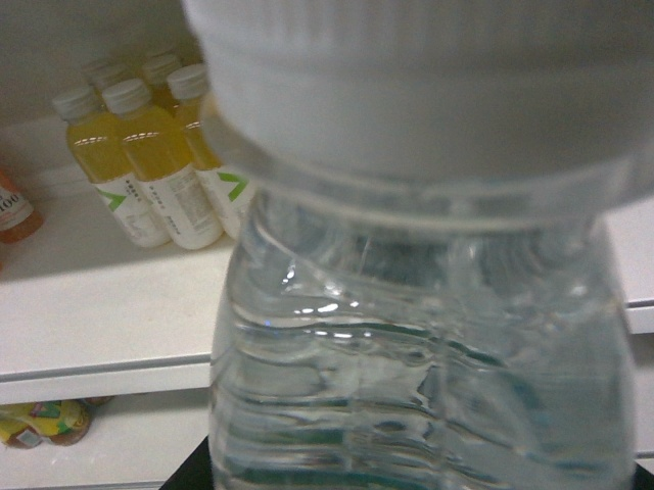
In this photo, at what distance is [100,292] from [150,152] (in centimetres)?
17.7

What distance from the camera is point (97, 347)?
0.393 metres

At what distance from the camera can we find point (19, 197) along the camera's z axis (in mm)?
571

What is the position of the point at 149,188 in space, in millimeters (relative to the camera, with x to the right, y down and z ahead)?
(-188, -70, 411)

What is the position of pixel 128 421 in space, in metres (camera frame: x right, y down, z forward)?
(-0.338, 0.266, 0.663)

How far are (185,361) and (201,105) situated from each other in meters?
0.232

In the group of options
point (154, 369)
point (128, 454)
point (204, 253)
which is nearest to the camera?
point (154, 369)

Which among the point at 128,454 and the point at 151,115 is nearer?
the point at 151,115

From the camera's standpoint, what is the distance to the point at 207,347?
0.365 m

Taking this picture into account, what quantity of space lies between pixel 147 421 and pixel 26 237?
0.335m

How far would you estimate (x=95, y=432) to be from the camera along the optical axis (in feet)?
2.163

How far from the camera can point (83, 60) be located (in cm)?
49.8

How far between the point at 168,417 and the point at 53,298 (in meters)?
0.287

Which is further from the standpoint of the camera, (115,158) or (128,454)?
(128,454)

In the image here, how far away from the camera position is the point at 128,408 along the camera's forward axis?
0.681 m

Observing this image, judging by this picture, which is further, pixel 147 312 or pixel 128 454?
pixel 128 454

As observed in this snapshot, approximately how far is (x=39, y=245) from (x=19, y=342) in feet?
0.638

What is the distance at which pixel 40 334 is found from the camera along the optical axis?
42.5cm

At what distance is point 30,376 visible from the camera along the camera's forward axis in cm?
39.2

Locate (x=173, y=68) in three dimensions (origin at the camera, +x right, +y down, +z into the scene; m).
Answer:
(-0.164, -0.191, 0.408)

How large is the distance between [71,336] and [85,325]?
0.053ft

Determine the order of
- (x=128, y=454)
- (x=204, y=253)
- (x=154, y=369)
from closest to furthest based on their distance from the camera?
1. (x=154, y=369)
2. (x=204, y=253)
3. (x=128, y=454)

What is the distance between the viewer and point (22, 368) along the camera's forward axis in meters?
0.393
